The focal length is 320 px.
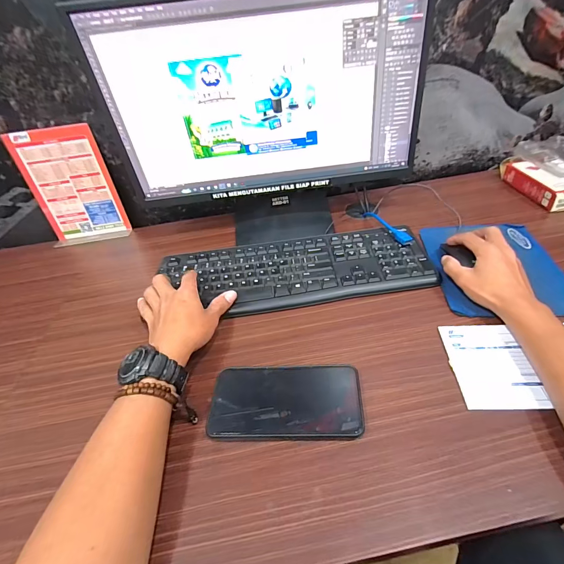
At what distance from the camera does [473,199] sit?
692mm

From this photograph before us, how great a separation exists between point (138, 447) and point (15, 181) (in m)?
0.626

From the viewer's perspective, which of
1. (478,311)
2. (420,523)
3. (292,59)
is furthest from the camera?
(292,59)

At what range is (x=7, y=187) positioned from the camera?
64.9 centimetres

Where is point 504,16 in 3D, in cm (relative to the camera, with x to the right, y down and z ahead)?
(40.6, -48.3, 54.6)

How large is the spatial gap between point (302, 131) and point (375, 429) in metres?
0.452

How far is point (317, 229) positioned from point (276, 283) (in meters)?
0.174

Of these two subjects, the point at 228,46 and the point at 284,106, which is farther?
the point at 284,106

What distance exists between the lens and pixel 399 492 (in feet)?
0.932

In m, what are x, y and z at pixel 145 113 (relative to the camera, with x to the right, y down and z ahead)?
(-0.209, -0.261, 0.496)

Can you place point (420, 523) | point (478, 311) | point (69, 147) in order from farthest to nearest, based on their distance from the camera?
point (69, 147) > point (478, 311) > point (420, 523)

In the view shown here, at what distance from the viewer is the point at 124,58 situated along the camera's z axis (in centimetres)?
44.9

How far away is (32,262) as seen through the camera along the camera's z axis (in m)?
0.634

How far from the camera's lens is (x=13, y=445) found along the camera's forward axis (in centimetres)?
36.9

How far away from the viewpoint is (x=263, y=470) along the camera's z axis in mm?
318

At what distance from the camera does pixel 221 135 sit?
1.716 ft

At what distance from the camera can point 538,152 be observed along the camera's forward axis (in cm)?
58.8

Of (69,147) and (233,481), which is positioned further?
(69,147)

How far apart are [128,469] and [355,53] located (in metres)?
0.577

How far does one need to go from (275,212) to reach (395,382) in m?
0.412

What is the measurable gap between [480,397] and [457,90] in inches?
23.77

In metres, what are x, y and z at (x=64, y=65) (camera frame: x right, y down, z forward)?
(-0.358, -0.359, 0.534)

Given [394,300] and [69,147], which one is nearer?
[394,300]
